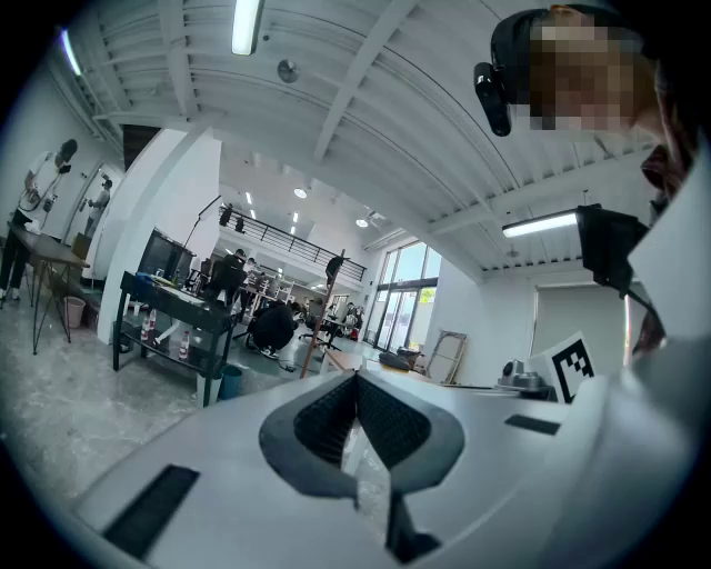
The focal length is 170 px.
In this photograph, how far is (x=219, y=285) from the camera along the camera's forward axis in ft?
6.691

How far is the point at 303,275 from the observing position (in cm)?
681.1

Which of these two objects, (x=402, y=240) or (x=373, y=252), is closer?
(x=402, y=240)

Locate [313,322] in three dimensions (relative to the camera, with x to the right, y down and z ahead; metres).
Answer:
(-1.019, 0.951, 4.157)

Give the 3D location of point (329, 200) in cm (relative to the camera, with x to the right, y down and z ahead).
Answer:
(-105.2, -367.1, 673.7)

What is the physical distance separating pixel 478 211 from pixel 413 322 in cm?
411.3

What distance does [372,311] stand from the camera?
23.161ft

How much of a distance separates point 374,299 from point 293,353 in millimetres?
4984

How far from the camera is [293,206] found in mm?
6499

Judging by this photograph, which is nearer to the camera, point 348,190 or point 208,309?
point 208,309

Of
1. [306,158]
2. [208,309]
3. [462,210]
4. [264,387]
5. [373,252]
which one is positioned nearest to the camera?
[208,309]

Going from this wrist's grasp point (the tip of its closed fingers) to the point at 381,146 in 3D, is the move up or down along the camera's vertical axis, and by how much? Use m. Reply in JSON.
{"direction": "up", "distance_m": 1.609}

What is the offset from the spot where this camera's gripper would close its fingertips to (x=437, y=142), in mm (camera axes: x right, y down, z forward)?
(829, -1492, 1171)

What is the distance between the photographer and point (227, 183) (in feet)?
17.463

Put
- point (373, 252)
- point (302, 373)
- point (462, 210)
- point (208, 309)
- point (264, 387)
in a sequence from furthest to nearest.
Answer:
1. point (373, 252)
2. point (462, 210)
3. point (264, 387)
4. point (302, 373)
5. point (208, 309)

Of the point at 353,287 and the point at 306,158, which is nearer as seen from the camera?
the point at 306,158

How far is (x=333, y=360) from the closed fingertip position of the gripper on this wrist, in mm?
1475

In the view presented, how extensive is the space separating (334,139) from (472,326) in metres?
4.156

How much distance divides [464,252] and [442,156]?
2.128 metres

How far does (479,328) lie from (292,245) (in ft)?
22.514

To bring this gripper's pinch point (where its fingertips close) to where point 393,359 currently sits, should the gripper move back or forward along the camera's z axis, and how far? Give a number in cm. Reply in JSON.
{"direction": "forward", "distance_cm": 168.6}

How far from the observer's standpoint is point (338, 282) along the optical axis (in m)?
7.272

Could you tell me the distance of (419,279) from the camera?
5.594 m

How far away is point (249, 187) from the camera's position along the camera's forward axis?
565.5 cm

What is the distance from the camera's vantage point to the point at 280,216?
21.892 ft

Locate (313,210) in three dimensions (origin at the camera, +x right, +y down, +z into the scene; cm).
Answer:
(-172.1, -323.8, 677.1)

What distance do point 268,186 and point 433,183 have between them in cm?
671.2
